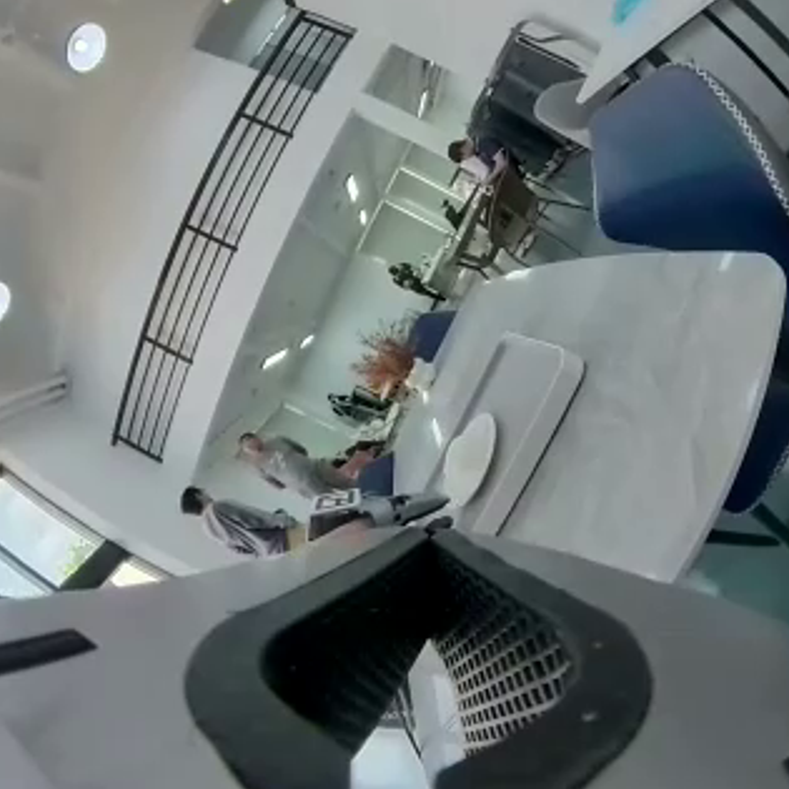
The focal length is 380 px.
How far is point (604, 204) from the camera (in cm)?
64.3
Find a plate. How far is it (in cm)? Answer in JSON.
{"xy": [467, 462], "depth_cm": 55.7}
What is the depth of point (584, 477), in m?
0.347
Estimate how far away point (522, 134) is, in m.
3.104
